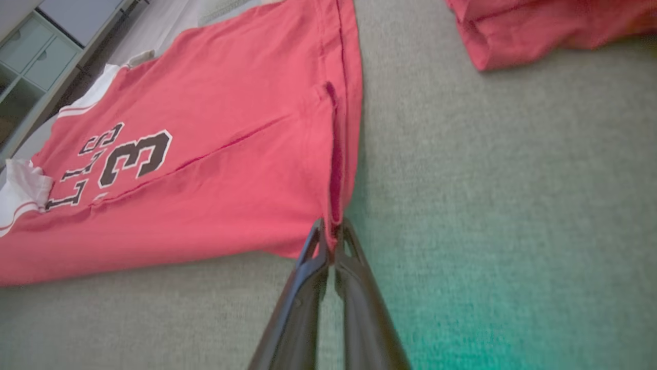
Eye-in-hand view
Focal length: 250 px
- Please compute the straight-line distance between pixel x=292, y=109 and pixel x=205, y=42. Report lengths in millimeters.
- About 150 mm.
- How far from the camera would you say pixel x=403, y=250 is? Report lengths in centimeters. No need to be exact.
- About 10 cm.
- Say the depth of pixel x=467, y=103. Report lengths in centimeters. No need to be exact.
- About 12 cm.
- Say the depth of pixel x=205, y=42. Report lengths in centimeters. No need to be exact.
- About 23 cm.
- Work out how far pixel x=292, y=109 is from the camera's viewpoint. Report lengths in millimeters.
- About 152 mm.
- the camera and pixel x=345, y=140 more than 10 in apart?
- No.
